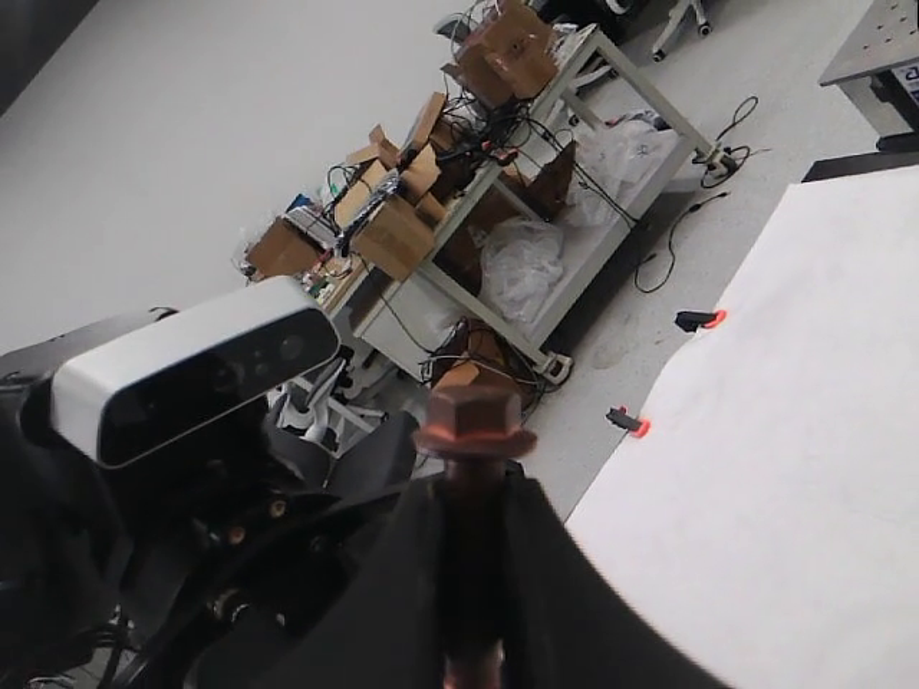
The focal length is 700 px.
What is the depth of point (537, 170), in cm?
235.7
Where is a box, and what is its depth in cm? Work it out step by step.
Location: (394, 240)
Opposite edges: (370, 217), (420, 260)
Apparent size = √((420 − 370)² + (260 − 217)²) = 66 px
True size ≈ 18.4 cm
Depth = focal length × true size / apparent size = 700 × 18.4 / 66 = 195.2 cm
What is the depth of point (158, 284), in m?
3.353
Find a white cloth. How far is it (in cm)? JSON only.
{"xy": [754, 527], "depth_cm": 47.7}
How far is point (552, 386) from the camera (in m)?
2.130
